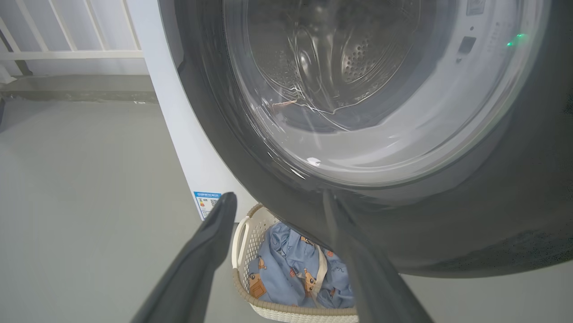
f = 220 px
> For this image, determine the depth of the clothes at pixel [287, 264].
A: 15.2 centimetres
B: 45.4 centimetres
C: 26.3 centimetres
B
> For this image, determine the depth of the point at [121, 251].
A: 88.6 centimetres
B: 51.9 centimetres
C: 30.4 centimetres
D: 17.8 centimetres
B
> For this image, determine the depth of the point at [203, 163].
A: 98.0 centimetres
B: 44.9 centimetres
B
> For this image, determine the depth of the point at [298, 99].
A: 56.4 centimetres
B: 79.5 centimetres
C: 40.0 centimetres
C
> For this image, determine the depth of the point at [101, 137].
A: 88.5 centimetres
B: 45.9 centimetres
A
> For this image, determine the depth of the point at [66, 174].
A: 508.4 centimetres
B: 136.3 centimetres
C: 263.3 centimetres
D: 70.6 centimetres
D
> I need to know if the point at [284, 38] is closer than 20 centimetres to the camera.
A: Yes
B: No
B
